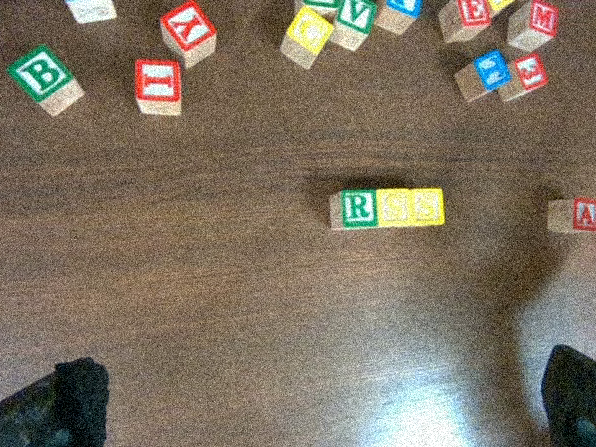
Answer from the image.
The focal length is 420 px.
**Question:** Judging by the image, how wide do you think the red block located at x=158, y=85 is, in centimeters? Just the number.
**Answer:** 3.1

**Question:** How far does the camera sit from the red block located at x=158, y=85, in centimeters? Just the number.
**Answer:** 30.1

